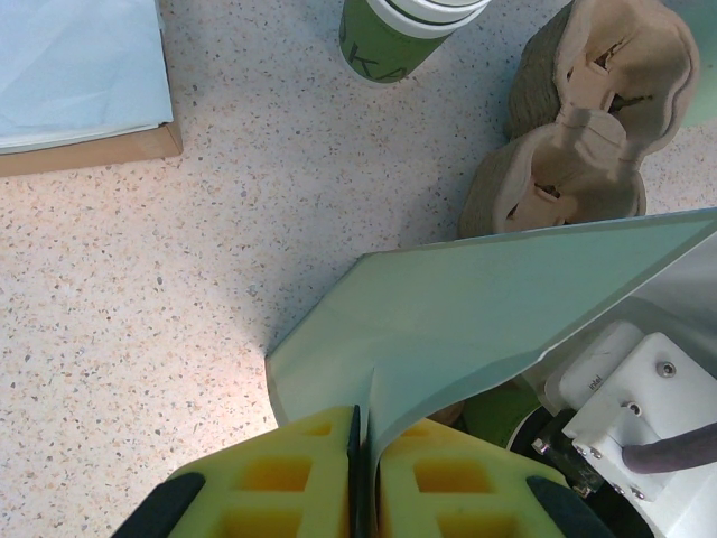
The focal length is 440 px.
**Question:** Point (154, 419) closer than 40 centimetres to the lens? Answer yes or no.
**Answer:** yes

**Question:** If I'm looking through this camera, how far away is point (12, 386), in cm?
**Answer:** ~28.1 centimetres

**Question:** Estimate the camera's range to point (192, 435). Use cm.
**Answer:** ~30.6 centimetres

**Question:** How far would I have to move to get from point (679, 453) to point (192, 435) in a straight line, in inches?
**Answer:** ~11.3 inches

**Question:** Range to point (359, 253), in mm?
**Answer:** ~342 millimetres

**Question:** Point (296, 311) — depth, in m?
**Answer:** ~0.328 metres

